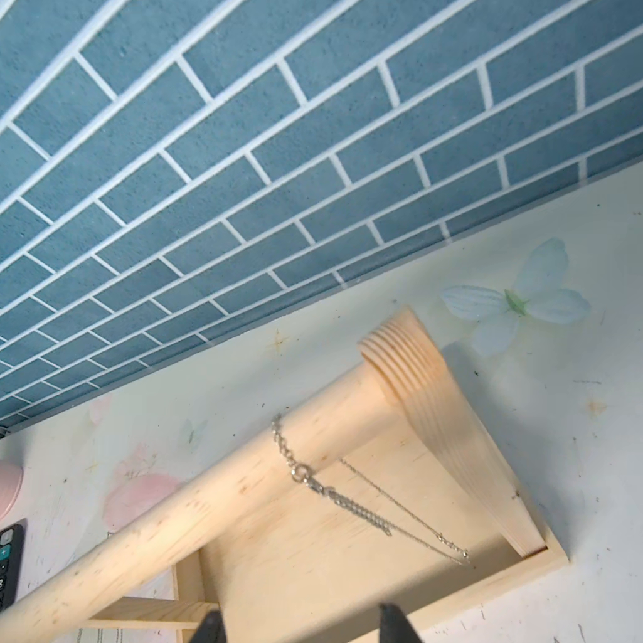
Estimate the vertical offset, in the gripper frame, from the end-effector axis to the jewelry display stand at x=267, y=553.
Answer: The TCP, moving up or down in the tool frame to center on the jewelry display stand at x=267, y=553, needs to go 22.3 cm down.
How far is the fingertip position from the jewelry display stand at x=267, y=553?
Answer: The jewelry display stand sits 31.9 cm from the gripper's fingertips.
